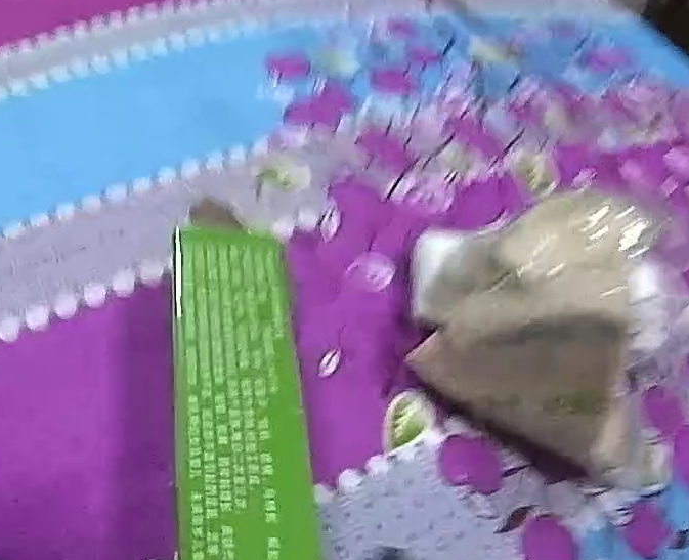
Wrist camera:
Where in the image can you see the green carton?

(248, 554)

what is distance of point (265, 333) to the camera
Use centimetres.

The camera is 12.9 cm from point (265, 333).

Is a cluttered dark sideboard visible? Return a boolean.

false

